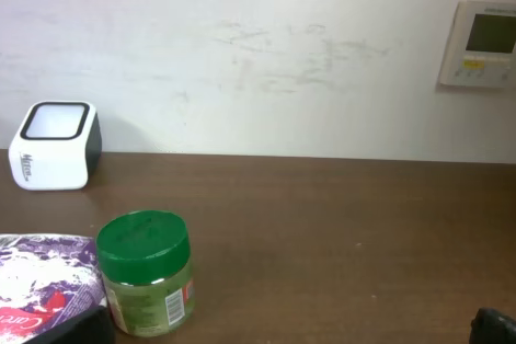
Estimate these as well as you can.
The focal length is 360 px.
Input: If a marble started at the purple-and-white packet at pixel (20, 279) and rolled straight toward the right edge of the photo, would it cross the photo's centre line?
Output: yes
Input: Scanning the photo from the right edge inward, does the green-capped jar at pixel (144, 252) show up later than the purple-and-white packet at pixel (20, 279)?
Output: no
Input: Is the green-capped jar at pixel (144, 252) farther from the right or left edge of the photo?
Output: right
